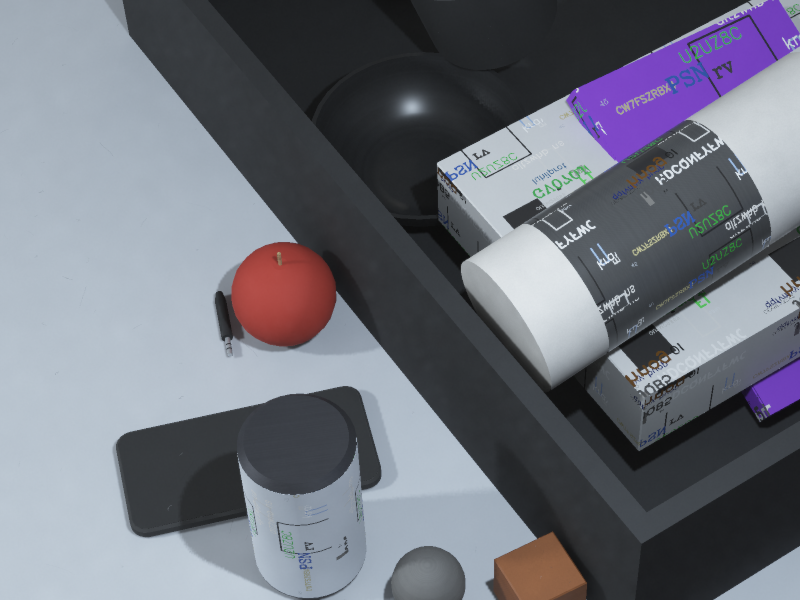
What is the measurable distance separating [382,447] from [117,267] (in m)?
0.228

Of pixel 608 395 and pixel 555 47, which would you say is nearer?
pixel 608 395

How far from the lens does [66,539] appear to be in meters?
1.245

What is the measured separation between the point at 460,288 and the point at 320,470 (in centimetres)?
25.8

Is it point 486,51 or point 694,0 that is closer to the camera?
point 486,51

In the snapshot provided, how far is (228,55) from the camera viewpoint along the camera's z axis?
1.319 m

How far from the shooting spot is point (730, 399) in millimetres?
1287

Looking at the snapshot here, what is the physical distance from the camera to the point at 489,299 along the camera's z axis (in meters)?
1.174

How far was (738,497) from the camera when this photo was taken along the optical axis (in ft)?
3.683

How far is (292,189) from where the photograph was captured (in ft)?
4.374

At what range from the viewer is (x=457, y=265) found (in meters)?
1.358

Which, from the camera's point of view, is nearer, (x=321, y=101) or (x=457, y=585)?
(x=457, y=585)

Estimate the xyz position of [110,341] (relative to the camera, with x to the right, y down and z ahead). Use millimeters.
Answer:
(-186, 27, 1334)

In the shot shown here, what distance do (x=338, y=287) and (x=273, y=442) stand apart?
0.750 feet

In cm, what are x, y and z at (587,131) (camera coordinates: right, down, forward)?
(11.7, -10.5, 129.4)

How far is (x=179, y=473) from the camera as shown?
1261mm

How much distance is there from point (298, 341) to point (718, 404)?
264 mm

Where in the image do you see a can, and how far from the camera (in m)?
(303,494), 1.120 m
